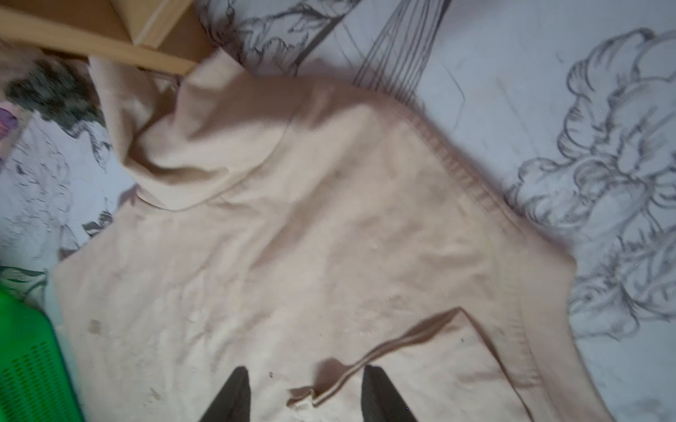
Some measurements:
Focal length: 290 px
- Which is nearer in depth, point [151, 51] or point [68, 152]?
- point [151, 51]
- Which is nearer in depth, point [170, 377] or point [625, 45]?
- point [625, 45]
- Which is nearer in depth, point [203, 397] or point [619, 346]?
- point [619, 346]
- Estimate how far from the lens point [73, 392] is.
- 17.5 in
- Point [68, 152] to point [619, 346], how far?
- 18.2 in
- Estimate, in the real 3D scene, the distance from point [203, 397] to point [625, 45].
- 16.3 in
